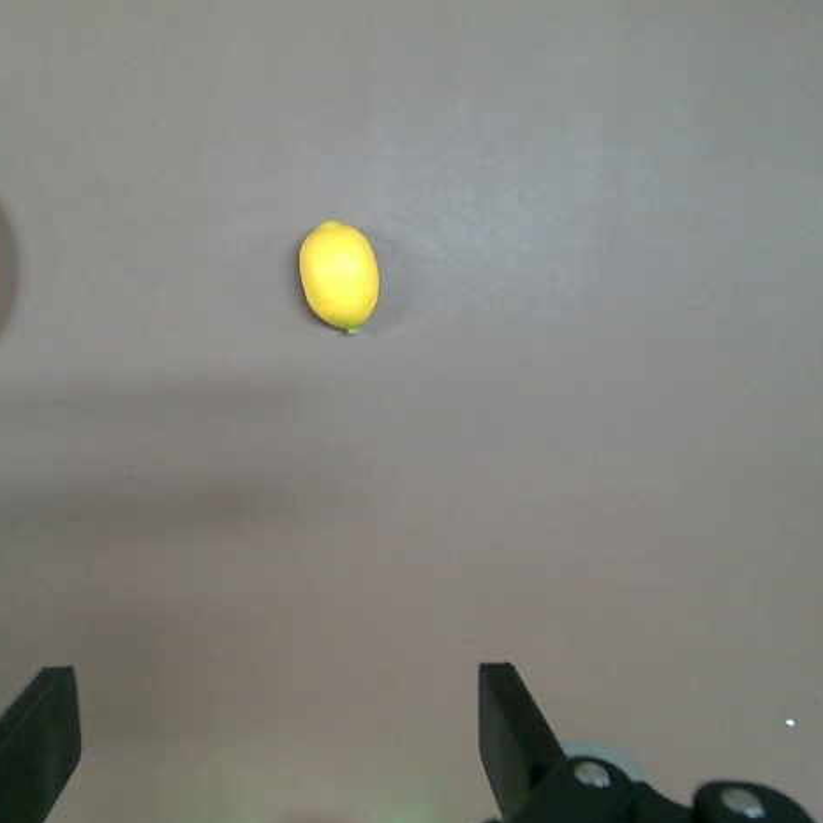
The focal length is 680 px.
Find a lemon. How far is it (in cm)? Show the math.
Pixel: (339, 259)
Edges: (339, 222), (339, 326)
Size in pixels = 326 - 222 = 104 px
Actual size ≈ 8.2 cm
Depth = focal length · actual size / size in pixels = 680 · 8.2 / 104 = 53.6 cm
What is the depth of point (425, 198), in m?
0.575
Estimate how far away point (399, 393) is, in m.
0.606
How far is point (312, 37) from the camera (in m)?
0.552
